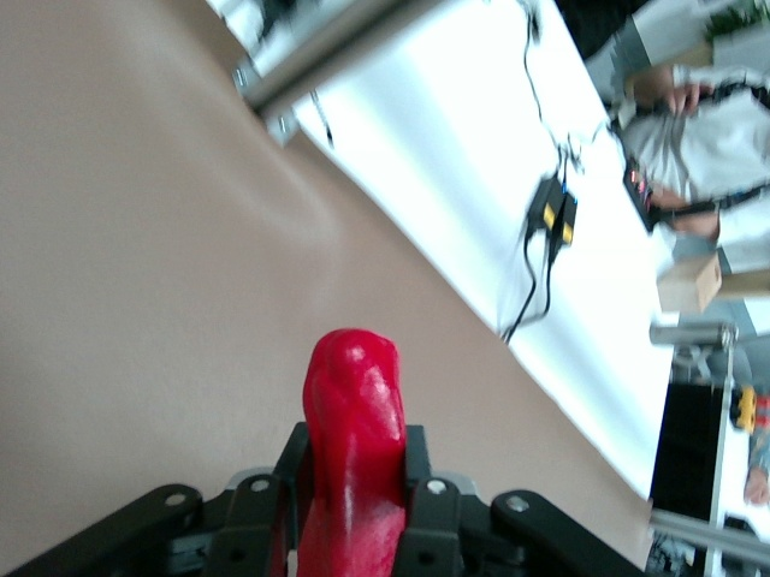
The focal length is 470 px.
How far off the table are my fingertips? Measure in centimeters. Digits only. 28.4
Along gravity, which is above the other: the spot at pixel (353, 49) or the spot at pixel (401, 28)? spot at pixel (401, 28)
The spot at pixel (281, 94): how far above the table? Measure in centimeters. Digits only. 4.9
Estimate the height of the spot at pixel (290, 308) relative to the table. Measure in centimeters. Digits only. 0.0
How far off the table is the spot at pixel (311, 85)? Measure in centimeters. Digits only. 9.1
